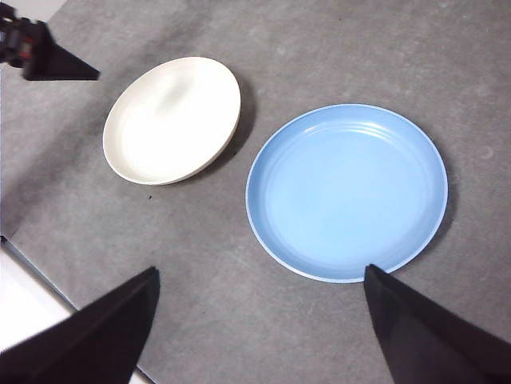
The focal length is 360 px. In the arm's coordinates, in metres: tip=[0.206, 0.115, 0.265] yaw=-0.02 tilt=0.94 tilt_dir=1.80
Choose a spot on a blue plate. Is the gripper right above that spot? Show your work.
Blue plate: at (348, 192)
Going straight down, the gripper lands at: (347, 355)
Error right in the image ≈ 0.021 m
Error up in the image ≈ 0.156 m
Image right, in the arm's axes = (cos(yaw), sin(yaw)) = (cos(-0.02), sin(-0.02)) = (1.000, -0.020)
Image up, in the arm's axes = (-sin(yaw), cos(yaw)) = (0.020, 1.000)
Move = error right · image right + error up · image up = 0.021 · (1.000, -0.020) + 0.156 · (0.020, 1.000) = (0.024, 0.156) m
Target = tip + move = (0.206, 0.115) + (0.024, 0.156) = (0.230, 0.271) m
Distance to move = √(0.024² + 0.156²) = 0.158 m
Lined up (within 0.02 m)? 0.158 ≥ 0.02, so no
